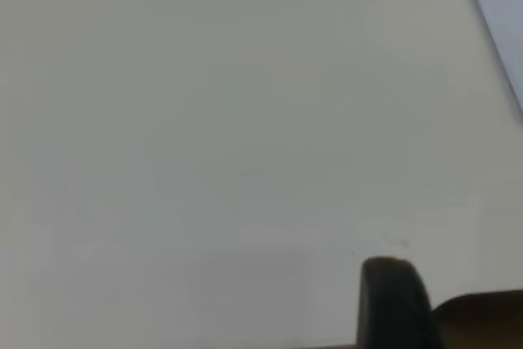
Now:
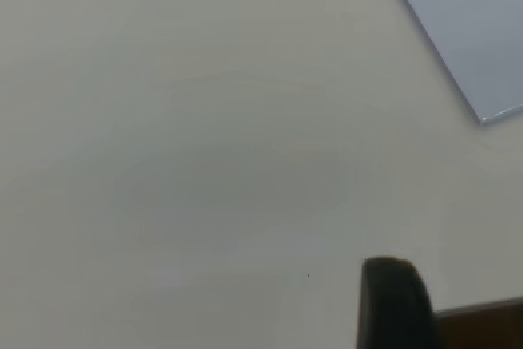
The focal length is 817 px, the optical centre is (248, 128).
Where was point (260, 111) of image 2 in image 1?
[321, 93]
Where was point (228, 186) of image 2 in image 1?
[287, 165]
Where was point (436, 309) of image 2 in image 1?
[466, 294]
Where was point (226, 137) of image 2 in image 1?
[288, 116]
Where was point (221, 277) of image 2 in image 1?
[276, 250]
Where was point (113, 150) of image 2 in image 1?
[183, 122]
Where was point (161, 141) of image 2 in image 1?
[227, 116]
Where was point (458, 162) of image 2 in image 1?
[502, 158]
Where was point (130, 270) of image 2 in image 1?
[196, 237]
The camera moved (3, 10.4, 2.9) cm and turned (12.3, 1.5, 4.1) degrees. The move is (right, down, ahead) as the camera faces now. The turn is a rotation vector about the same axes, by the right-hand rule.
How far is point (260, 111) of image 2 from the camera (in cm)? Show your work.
In image 1: (321, 93)
Lens distortion: small
Without the rotation = (321, 93) rotated by (-12.3, -1.5, -4.1) degrees = (304, 265)
Parallax in y = 265 - 111 = 154 px
Pixels from centre = 265 - 128 = 137 px
Depth = (focal length * move down - pixels from centre * move ahead) / parallax = (817 * 10.4 - 137 * 2.9) / 154 = (8496.8 - 397.3) / 154 = 8099.5 / 154 = 52.6 cm
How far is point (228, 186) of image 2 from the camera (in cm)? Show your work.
In image 1: (287, 165)
Lens distortion: small
Without the rotation = (287, 165) rotated by (-12.3, -1.5, -4.1) degrees = (276, 343)
Parallax in y = 343 - 186 = 157 px
Pixels from centre = 343 - 128 = 215 px
Depth = (focal length * move down - pixels from centre * move ahead) / parallax = (817 * 10.4 - 215 * 2.9) / 157 = (8496.8 - 623.5) / 157 = 7873.3 / 157 = 50.1 cm
